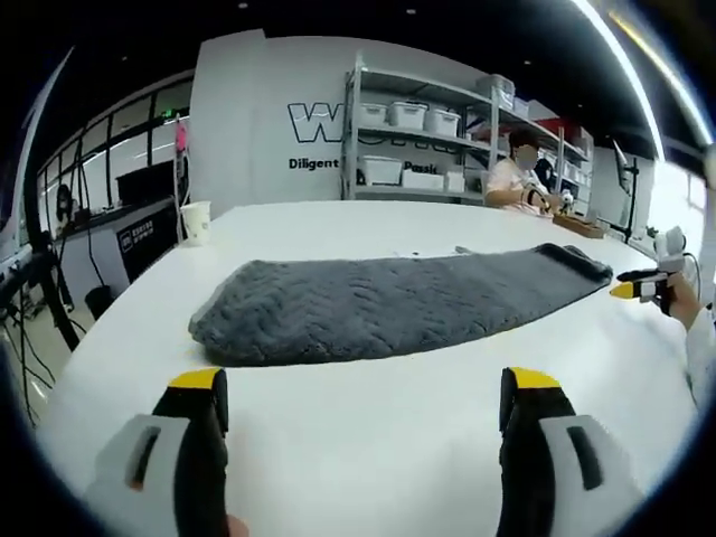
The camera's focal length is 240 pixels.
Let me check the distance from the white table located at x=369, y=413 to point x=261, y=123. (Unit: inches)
About 103.6 in.
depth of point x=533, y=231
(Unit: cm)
About 67.1 cm.
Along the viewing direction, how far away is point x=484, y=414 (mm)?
About 122 mm.
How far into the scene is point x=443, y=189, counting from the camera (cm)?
About 237.3 cm.
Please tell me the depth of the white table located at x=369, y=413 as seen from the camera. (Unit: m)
About 0.131 m.
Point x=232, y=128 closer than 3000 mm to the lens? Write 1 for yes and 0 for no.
1
